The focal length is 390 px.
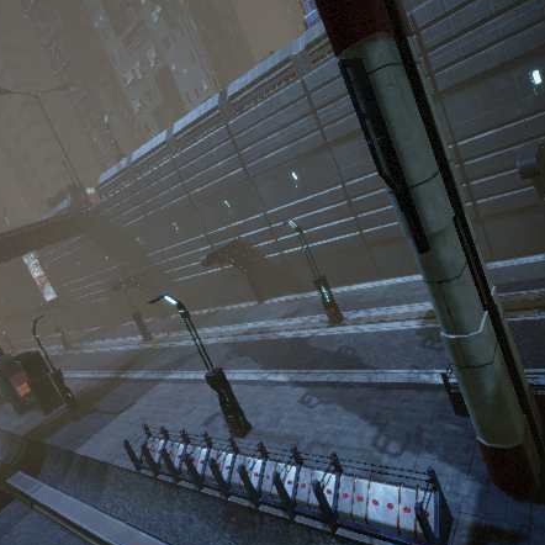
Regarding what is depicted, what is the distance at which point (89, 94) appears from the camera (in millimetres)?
48710

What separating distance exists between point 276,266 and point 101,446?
47.3 feet

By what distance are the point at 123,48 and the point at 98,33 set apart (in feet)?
15.8

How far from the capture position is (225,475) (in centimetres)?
1186

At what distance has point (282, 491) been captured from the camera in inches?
384

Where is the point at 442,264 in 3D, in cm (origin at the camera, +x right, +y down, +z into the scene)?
(303, -16, 701)

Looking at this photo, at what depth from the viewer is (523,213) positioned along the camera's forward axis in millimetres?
17250

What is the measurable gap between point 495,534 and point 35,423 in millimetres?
24816

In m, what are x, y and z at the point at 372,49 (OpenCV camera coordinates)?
(1.62, -3.61, 6.13)

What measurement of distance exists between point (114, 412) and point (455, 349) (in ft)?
60.5

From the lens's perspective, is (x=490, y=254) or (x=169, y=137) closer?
(x=490, y=254)

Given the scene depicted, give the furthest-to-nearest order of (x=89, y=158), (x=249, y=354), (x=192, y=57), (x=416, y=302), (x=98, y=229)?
1. (x=89, y=158)
2. (x=192, y=57)
3. (x=98, y=229)
4. (x=249, y=354)
5. (x=416, y=302)

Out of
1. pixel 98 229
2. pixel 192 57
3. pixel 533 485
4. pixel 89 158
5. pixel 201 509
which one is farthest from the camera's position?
pixel 89 158

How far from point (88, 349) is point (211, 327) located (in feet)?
53.9

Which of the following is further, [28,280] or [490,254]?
[28,280]

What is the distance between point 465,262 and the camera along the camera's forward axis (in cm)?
745

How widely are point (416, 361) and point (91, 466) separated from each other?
545 inches

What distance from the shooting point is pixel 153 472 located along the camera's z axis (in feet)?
45.4

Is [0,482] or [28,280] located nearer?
[0,482]

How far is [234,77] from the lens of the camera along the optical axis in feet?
149

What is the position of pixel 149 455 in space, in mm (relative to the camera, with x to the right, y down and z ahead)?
(-4116, 6097, 13761)

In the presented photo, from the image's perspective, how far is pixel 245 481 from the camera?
10.5 meters

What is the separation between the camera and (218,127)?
25.0 m
